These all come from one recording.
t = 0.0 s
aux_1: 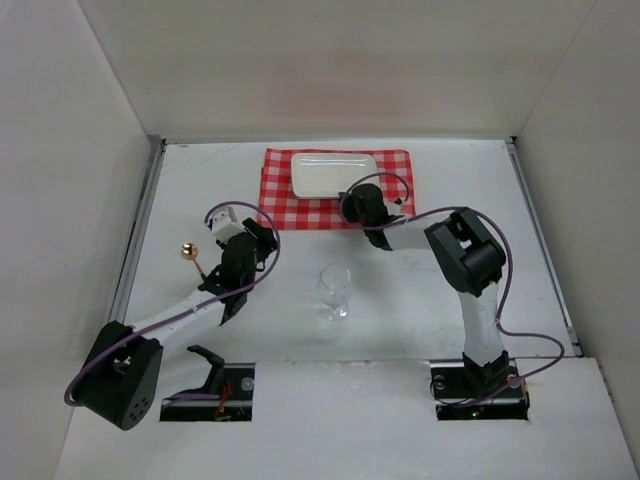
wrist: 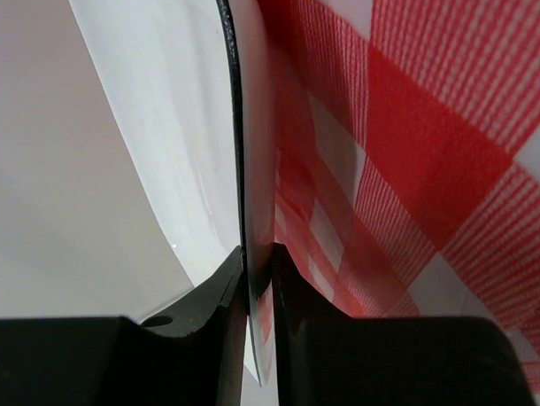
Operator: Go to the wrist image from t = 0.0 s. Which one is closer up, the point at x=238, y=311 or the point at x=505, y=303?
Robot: the point at x=505, y=303
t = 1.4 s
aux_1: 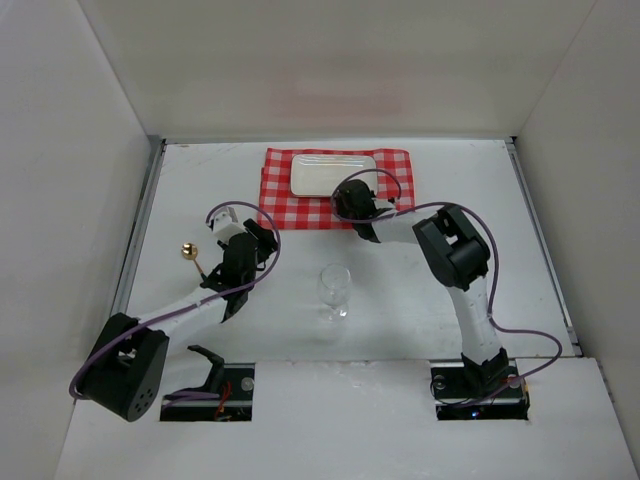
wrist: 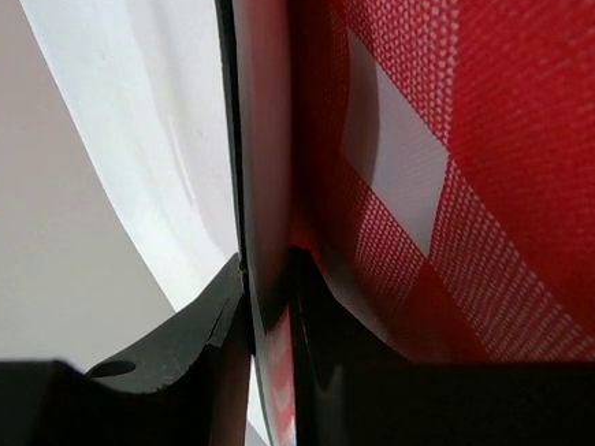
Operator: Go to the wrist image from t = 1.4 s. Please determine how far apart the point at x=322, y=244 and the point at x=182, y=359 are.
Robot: 6.2 cm
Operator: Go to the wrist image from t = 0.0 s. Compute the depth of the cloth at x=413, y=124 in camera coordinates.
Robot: 6.6 cm
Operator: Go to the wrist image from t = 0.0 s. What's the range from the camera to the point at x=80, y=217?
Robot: 44.6 cm
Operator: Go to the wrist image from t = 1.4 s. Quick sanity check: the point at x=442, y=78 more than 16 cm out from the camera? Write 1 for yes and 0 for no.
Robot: 0
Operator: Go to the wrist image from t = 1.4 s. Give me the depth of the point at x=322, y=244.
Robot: 13.4 cm
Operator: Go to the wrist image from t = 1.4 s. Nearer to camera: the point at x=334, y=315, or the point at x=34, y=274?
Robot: the point at x=334, y=315
